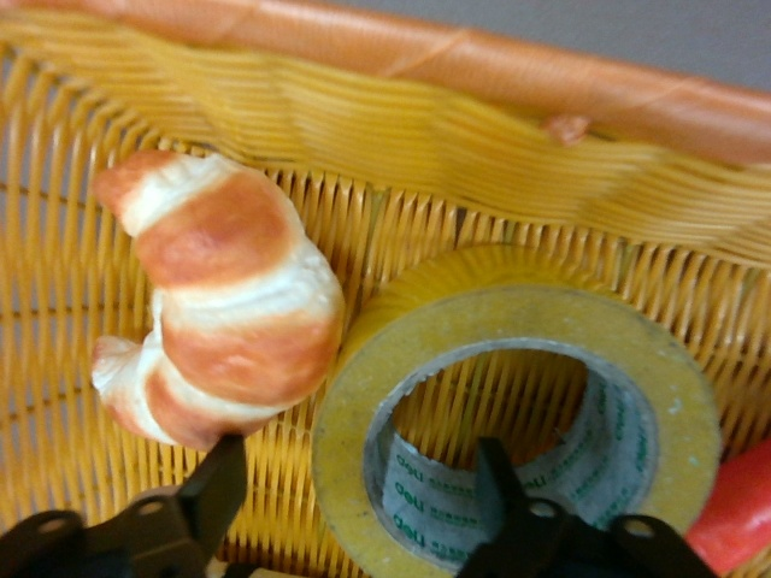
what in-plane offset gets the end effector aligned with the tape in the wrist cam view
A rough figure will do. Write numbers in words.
Right eight centimetres, up two centimetres

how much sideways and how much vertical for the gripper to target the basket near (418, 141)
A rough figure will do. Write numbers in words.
Right two centimetres, up eleven centimetres

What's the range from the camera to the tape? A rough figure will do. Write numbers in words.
Fourteen centimetres

